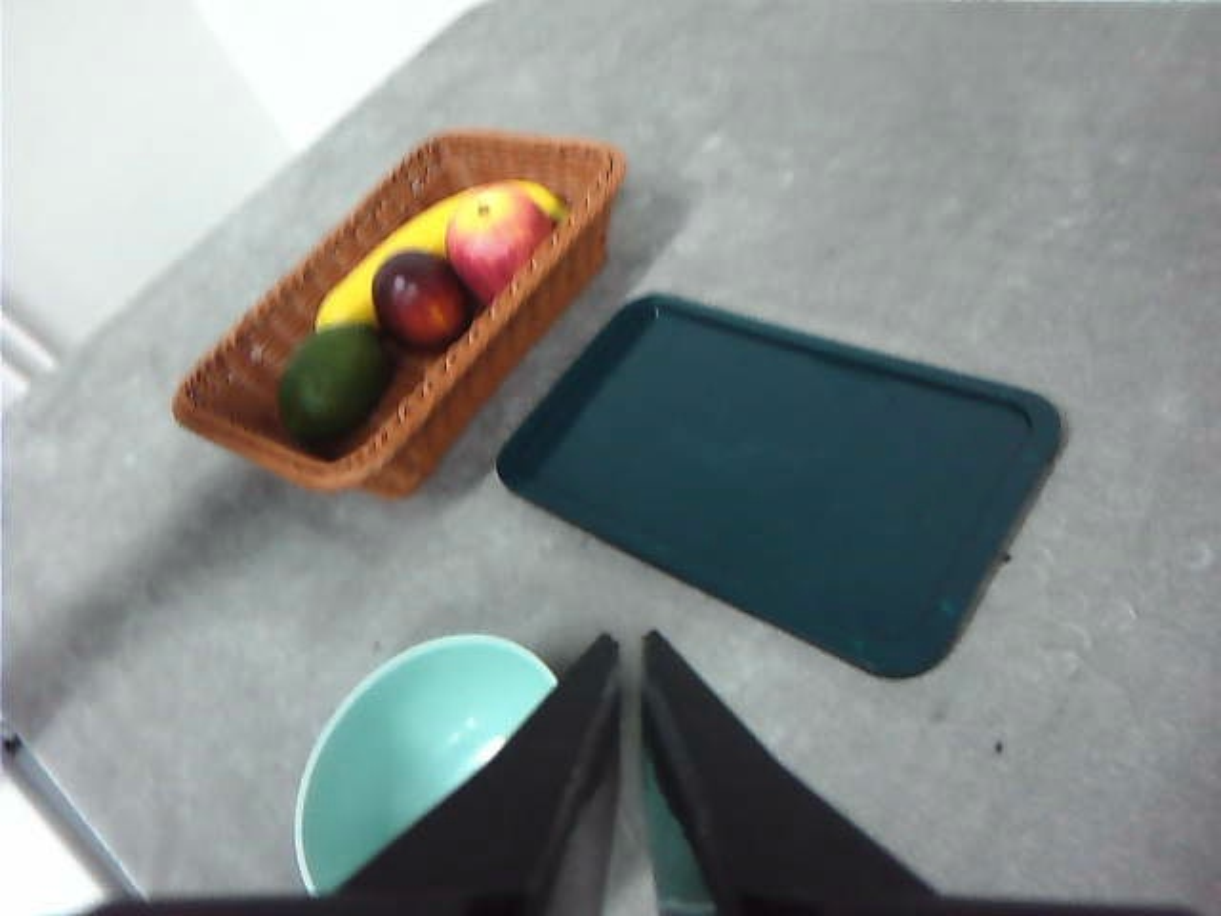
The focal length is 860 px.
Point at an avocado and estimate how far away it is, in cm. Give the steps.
Position in the image: (336, 384)
Endpoints: (282, 421), (382, 345)
Size in the image = sqrt((382 - 282)**2 + (421 - 345)**2) = 126 px
Actual size ~ 7.5 cm
Distance = focal length * actual size / size in the image = 860 * 7.5 / 126 = 51.2 cm
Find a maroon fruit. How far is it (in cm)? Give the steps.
Position in the image: (418, 296)
Endpoints: (389, 331), (452, 268)
Size in the image = sqrt((452 - 389)**2 + (331 - 268)**2) = 89 px
Actual size ~ 5.7 cm
Distance = focal length * actual size / size in the image = 860 * 5.7 / 89 = 55.1 cm
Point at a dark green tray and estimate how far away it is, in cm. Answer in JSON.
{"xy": [792, 479], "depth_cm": 43.3}
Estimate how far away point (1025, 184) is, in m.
0.515
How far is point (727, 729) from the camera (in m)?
0.092
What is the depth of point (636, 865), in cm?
35.0
